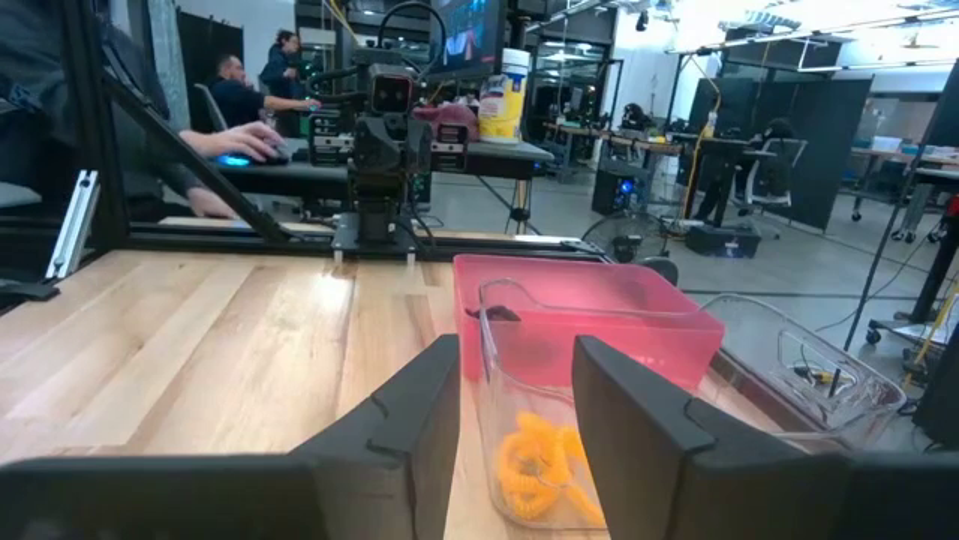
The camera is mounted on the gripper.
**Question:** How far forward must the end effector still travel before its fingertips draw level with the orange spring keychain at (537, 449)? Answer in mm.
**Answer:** 172

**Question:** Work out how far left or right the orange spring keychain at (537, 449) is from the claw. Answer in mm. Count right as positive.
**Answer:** 31

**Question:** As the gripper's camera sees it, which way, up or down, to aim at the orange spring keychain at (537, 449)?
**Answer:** down

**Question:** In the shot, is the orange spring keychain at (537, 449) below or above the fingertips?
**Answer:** below

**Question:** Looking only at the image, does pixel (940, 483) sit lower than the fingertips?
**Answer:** yes

